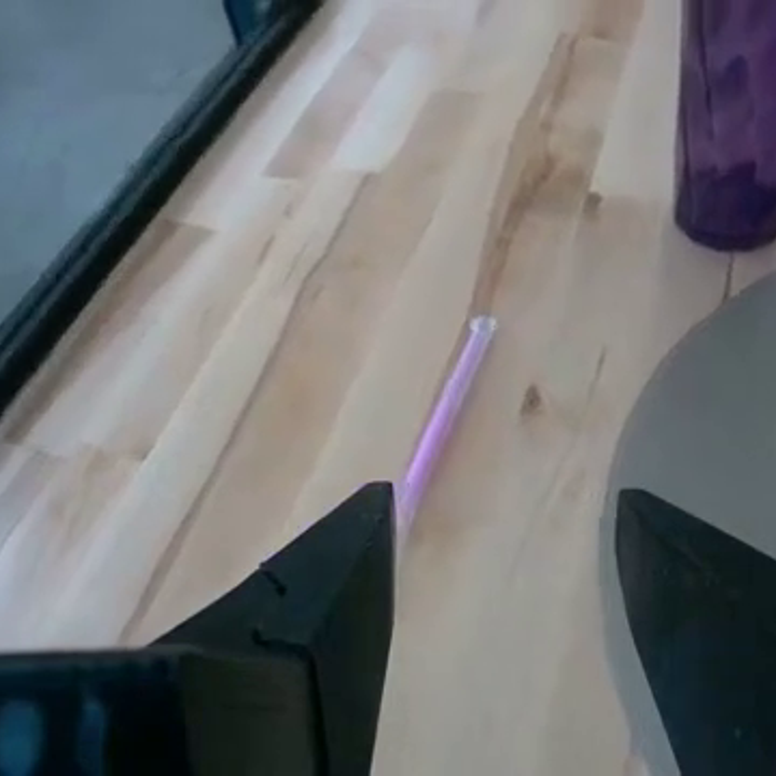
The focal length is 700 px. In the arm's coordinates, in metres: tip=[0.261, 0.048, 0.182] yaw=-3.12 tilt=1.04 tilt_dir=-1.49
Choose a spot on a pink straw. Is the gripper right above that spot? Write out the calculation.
Pink straw: at (445, 410)
Going straight down, the gripper lands at: (534, 768)
Gap right in the picture ≈ -0.032 m
Gap up in the picture ≈ 0.156 m
Picture right, in the arm's axes = (cos(yaw), sin(yaw)) = (cos(-3.12), sin(-3.12)) = (-1.000, -0.022)
Picture up, in the arm's axes = (-sin(yaw), cos(yaw)) = (0.022, -1.000)
Move = gap right · picture right + gap up · picture up = -0.032 · (-1.000, -0.022) + 0.156 · (0.022, -1.000) = (0.035, -0.155) m
New position = tip + move = (0.261, 0.048) + (0.035, -0.155) = (0.296, -0.107) m
Length of the move = √(0.035² + (-0.155)²) = 0.159 m
Lined up (within 0.02 m)? 0.159 ≥ 0.02, so no
